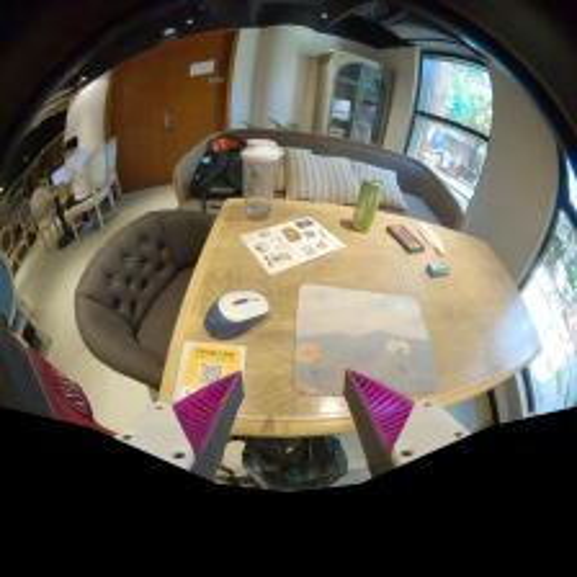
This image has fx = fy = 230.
Query: Estimate how far from the lens the spot at pixel (168,434) is.
Result: 7.1 cm
Query: Is the white mouse seen at (243,305) more remote from the camera than the grey sofa seen at (135,279)? Write 1 for yes and 0 for no.
Result: 0
Query: The wooden table seen at (387,271) is it farther from camera than the spot at pixel (181,446)? Write 1 for yes and 0 for no.
Result: 1
Query: What's the range from the camera to the spot at pixel (434,142)?
Result: 157.2 cm
Query: Of the spot at pixel (374,318) and the spot at pixel (392,382), which is a longer way from the camera?
Result: The spot at pixel (374,318)
Query: Along the viewing direction, how far away is the spot at pixel (441,212)?
Result: 122.4 cm
